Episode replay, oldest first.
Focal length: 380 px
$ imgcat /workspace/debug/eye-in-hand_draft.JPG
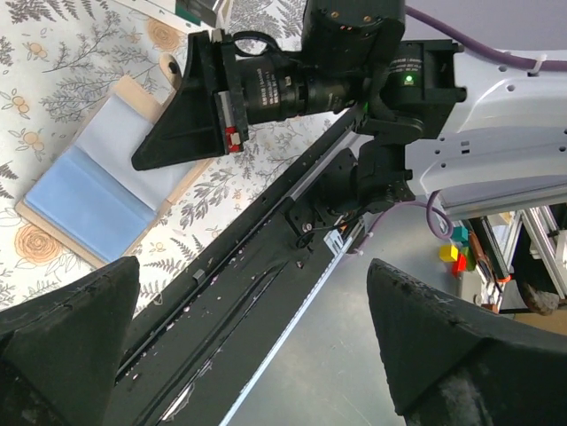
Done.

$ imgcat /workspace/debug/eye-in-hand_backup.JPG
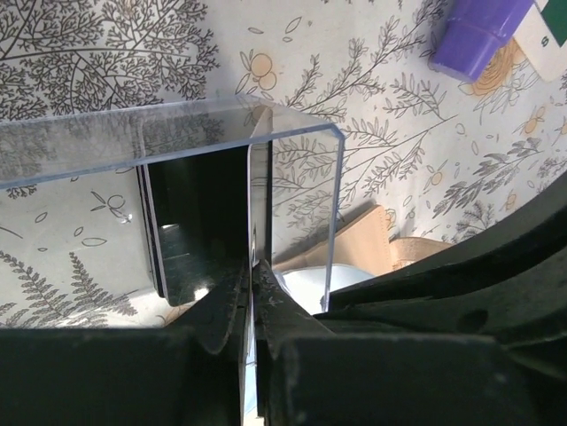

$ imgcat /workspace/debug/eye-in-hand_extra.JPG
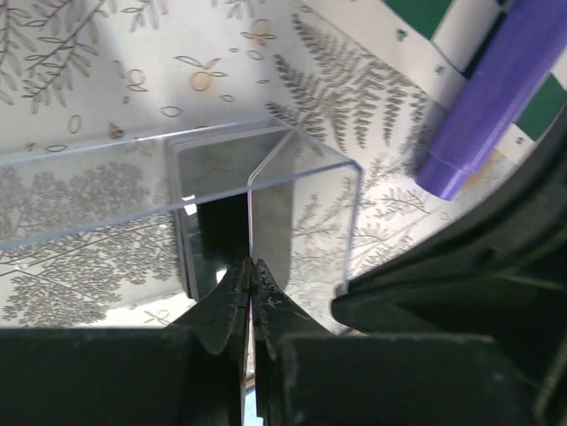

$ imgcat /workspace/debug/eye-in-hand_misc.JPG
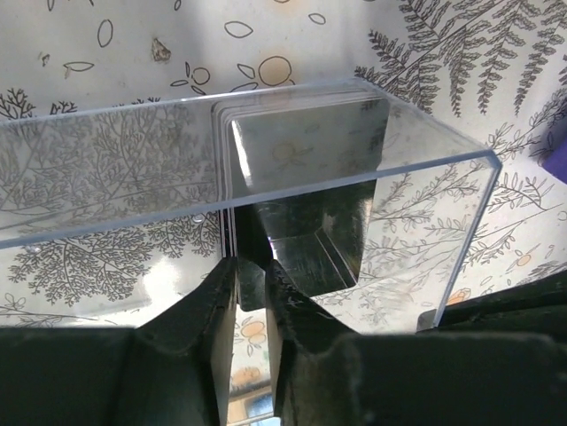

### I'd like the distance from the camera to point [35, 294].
Depth: 14.3 cm.

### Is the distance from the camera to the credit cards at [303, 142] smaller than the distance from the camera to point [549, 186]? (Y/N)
Y

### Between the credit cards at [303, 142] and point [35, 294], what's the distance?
Straight line: 12.0 cm.

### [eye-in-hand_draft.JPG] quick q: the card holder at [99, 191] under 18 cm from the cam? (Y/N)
N

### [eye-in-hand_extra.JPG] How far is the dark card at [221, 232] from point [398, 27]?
Close to 13.2 cm.

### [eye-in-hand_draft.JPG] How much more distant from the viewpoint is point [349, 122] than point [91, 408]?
Point [349, 122] is 58.9 cm farther back.

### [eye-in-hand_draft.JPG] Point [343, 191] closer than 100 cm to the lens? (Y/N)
Y

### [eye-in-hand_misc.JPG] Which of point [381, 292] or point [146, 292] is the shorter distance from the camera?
Point [146, 292], I think.

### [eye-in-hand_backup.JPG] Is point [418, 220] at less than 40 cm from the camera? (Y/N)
Y

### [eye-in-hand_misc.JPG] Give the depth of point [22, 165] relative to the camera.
It's about 11.5 cm away.

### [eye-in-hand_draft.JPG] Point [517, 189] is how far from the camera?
It's about 75.1 cm away.

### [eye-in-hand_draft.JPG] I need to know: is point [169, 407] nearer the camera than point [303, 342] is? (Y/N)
Y

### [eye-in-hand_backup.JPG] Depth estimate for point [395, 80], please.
Around 20.6 cm.

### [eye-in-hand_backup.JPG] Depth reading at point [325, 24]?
The depth is 17.3 cm.

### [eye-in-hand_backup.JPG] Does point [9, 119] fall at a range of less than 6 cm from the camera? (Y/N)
N

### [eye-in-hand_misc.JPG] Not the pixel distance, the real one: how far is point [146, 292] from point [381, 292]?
I get 12.8 cm.

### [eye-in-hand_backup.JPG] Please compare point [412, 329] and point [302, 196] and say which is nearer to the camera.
Point [412, 329] is in front.

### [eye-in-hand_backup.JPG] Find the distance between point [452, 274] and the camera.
Depth: 12.0 cm.

